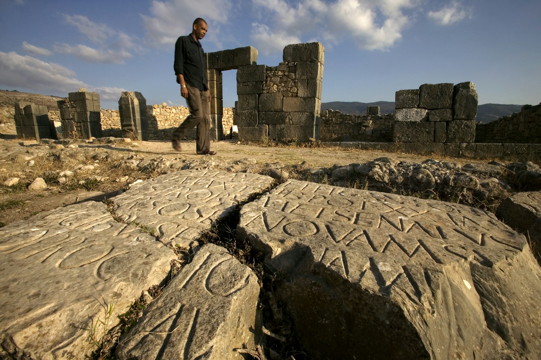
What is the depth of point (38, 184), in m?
3.689
